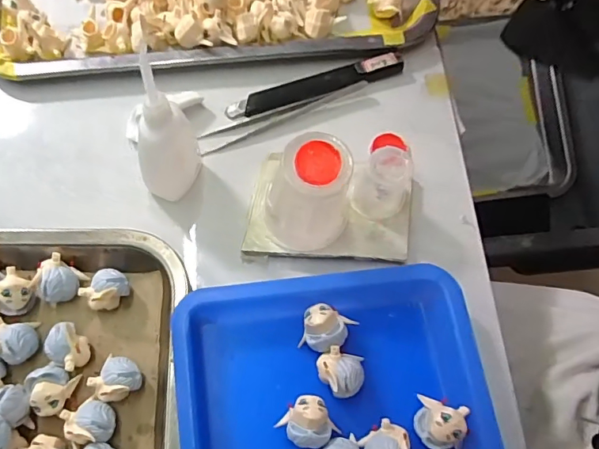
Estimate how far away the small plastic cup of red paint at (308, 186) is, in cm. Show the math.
Edge pixels: (308, 133), (308, 253)
True size across the view ≈ 7.4 cm
Apparent size = 253 - 133 = 120 px
Focal length ≈ 480 px
Depth = focal length * true size / apparent size = 480 * 7.4 / 120 = 29.6 cm
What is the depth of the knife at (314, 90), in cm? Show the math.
Edge pixels: (226, 114), (403, 60)
True size across the view ≈ 13.7 cm
Apparent size = sqrt((403 - 226)^2 + (114 - 60)^2) = 185 px
Depth = focal length * true size / apparent size = 480 * 13.7 / 185 = 35.5 cm
